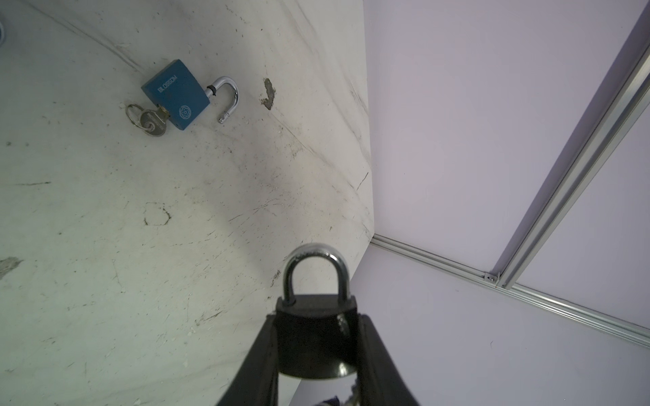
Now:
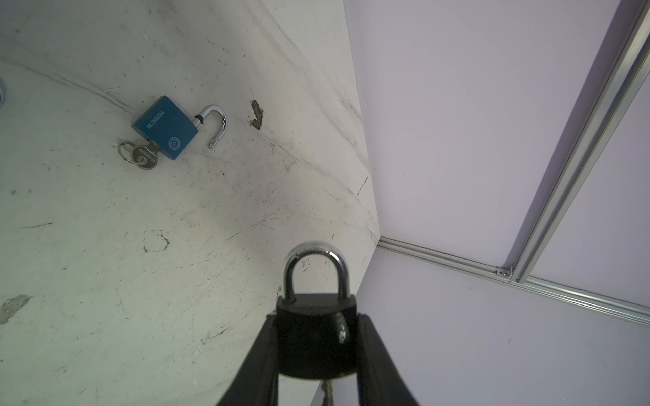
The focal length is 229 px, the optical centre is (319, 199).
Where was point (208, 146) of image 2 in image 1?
[218, 121]
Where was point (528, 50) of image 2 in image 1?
[542, 59]
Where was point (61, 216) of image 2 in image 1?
[59, 176]
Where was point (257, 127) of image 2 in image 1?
[268, 107]
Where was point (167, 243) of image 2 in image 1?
[168, 217]
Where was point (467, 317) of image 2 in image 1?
[452, 318]
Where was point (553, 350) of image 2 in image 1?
[532, 354]
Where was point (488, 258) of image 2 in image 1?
[477, 262]
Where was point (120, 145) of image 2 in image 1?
[127, 107]
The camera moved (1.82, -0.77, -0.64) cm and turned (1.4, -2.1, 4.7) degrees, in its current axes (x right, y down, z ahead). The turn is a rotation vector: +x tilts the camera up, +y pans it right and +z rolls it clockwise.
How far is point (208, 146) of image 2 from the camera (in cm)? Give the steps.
Same point in image 1: (218, 121)
Lens distortion: small
With the camera's turn undone = (218, 121) rotated by (-1.4, 2.1, -4.7) degrees = (223, 136)
Shift in x = 223 - 208 = 15 px
Pixels from centre = 223 - 319 = -96 px
Depth = (focal length * move right - pixels from centre * move ahead) / shift = (229 * 1.82 - (-96) * (-0.64)) / 15 = (416.78 - 61.44) / 15 = 355.34 / 15 = 23.7 cm
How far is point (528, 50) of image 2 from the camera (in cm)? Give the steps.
Same point in image 1: (542, 59)
Lens distortion: small, but non-square pixels can throw off triangulation
Depth: about 34.5 cm
